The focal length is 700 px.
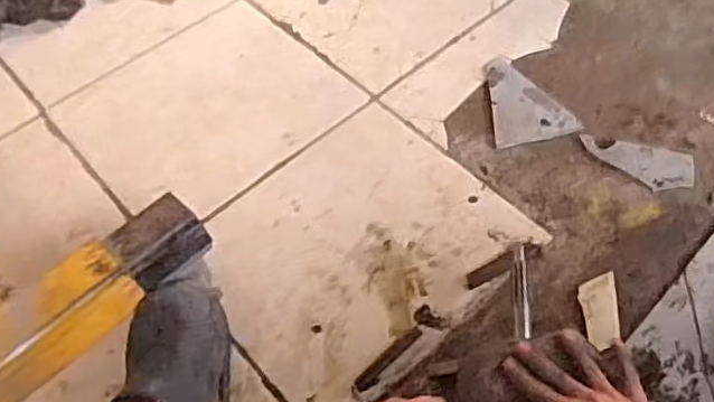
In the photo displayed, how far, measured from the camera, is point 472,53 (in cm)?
117.5

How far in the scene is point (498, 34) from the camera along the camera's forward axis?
46.82 inches

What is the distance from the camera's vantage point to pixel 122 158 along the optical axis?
3.933 feet

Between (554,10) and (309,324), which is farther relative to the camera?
(554,10)

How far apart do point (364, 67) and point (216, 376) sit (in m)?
0.574

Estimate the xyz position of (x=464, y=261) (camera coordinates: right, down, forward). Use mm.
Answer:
(149, 82, 948)

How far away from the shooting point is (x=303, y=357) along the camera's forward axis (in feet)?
3.055

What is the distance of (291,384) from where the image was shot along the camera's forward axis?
35.98 inches

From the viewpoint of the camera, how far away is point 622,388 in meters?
0.572

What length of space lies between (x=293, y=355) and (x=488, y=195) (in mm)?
345

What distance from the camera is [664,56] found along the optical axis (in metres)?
1.109

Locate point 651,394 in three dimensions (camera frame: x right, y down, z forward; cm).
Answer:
(34.8, 23.0, 78.8)

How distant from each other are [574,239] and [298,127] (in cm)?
48.1

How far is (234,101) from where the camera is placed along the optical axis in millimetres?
1218

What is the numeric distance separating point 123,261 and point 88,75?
592 mm

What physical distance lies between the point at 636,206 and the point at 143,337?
0.656 m

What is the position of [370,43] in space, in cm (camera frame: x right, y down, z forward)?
(2.9, -27.9, 124.4)

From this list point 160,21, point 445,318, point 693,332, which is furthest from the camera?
point 160,21

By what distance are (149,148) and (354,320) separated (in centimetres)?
47.4

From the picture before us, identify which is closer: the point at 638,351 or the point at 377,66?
the point at 638,351

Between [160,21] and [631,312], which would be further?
[160,21]

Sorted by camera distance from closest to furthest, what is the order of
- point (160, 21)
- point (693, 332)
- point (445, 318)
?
point (693, 332), point (445, 318), point (160, 21)

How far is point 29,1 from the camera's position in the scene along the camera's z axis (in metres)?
1.450
